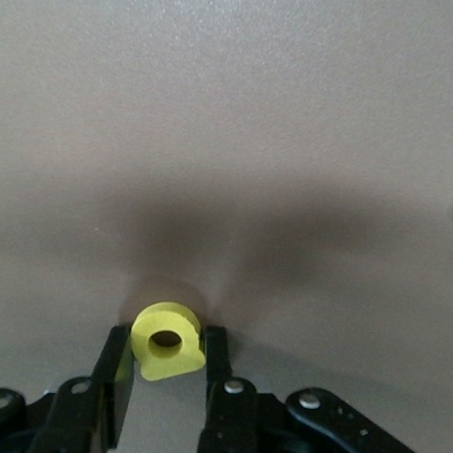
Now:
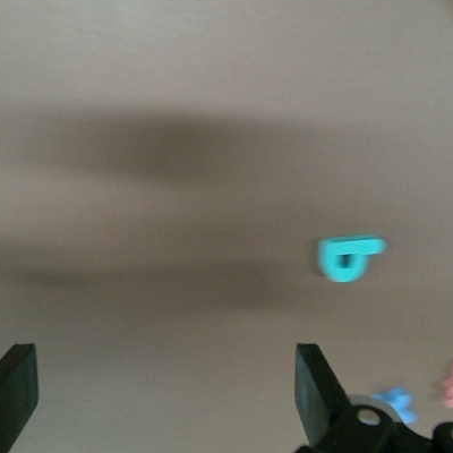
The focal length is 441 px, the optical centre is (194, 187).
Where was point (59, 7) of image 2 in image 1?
out of view
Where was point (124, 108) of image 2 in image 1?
out of view
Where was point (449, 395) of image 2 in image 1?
out of view
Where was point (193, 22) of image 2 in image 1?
out of view
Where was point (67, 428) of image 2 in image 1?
out of view
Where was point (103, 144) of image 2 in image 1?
out of view
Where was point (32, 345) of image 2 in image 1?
on the gripper
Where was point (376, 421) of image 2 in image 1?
on the gripper
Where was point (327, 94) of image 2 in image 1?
out of view
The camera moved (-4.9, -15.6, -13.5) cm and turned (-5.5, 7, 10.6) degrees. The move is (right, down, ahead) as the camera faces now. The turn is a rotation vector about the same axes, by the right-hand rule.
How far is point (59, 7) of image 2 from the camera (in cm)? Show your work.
In image 1: out of view, so can't triangulate
Depth ~ 20.1 cm
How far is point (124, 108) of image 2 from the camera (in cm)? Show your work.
In image 1: out of view, so can't triangulate
Depth ~ 21.6 cm
